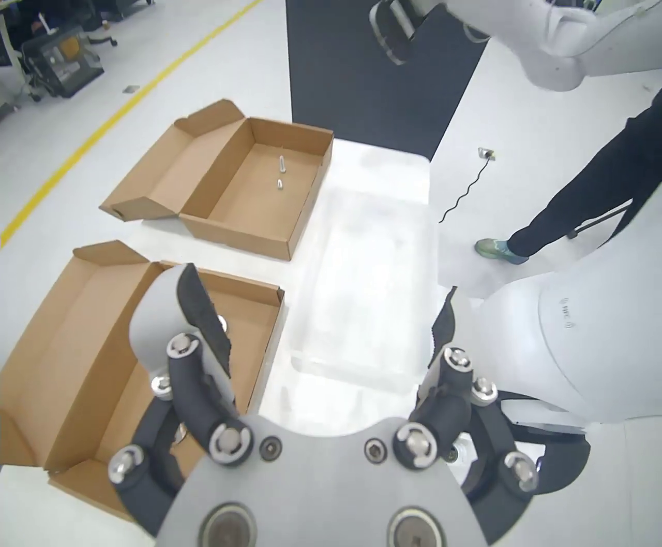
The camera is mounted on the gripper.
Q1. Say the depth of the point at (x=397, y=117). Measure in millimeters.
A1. about 1089 mm

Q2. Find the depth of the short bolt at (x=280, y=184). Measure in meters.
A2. about 0.552 m

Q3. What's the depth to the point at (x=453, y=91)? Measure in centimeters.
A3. about 93.5 cm

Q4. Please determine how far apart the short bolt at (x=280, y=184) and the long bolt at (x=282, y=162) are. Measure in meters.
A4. about 0.057 m

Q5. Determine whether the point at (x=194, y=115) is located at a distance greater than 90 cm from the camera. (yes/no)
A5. no

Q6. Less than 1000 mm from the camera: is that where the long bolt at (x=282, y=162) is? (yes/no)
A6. yes

